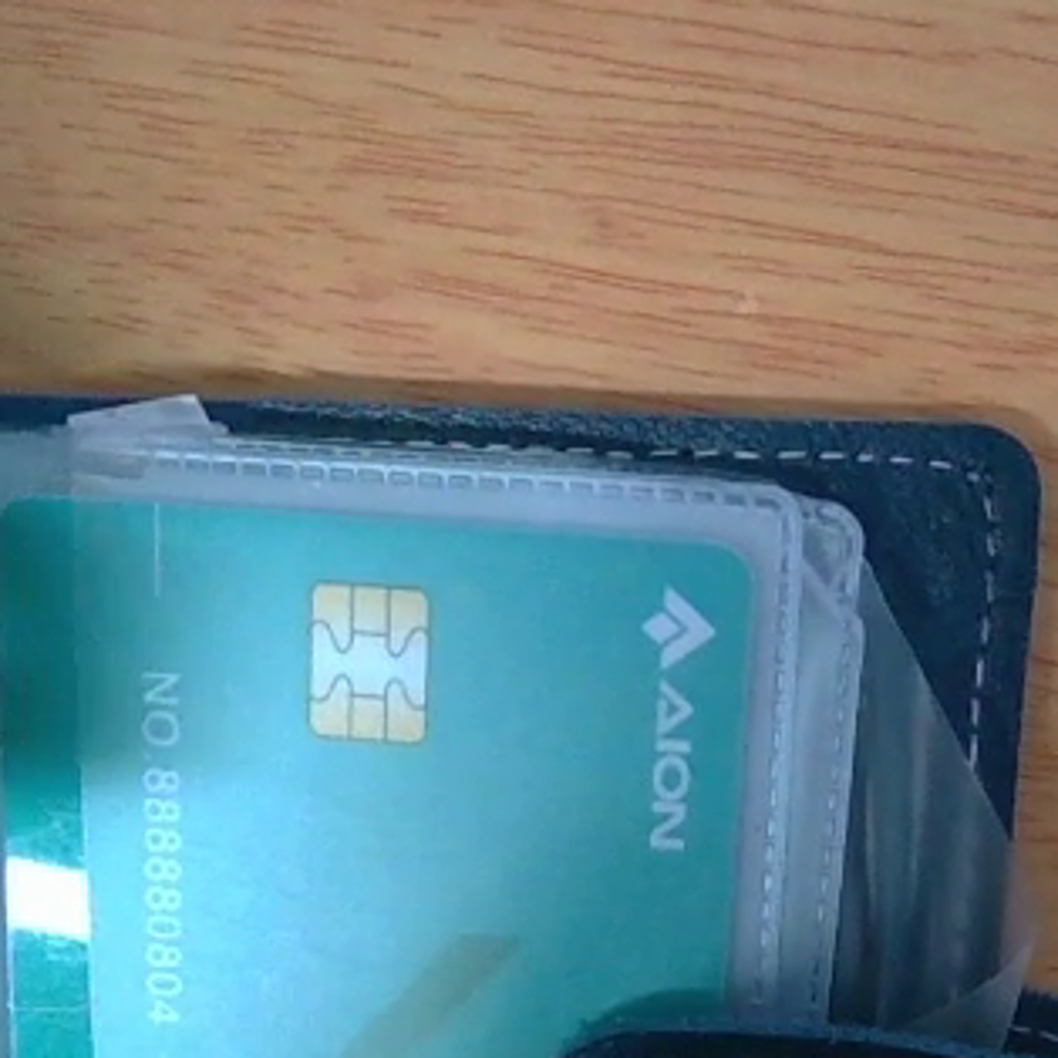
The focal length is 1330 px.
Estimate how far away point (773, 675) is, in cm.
9.1
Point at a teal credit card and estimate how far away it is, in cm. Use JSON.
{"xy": [372, 793], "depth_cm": 9.3}
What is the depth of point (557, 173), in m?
0.10
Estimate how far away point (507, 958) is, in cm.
9.5
